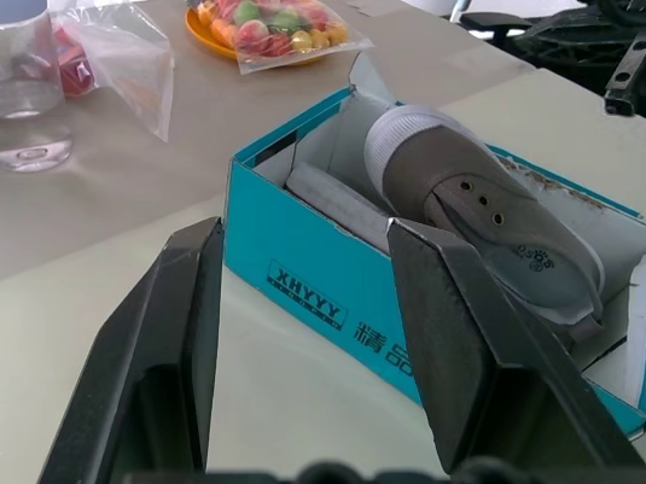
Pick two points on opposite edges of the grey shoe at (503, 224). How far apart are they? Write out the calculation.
True span ~ 14.4 cm
Opposite edges: (372, 126), (599, 296)
Span in pixels = sqrt((599 - 372)**2 + (296 - 126)**2) = 284 px
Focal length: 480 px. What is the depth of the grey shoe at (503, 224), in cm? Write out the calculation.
Depth = focal length * true span / span in pixels = 480 * 14.4 / 284 = 24.3 cm
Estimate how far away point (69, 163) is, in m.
0.39
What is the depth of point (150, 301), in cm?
6.9
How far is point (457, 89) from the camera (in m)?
0.56
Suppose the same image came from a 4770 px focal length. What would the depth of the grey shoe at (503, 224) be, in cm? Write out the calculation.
Depth = focal length * true span / span in pixels = 4770 * 14.4 / 284 = 241.9 cm
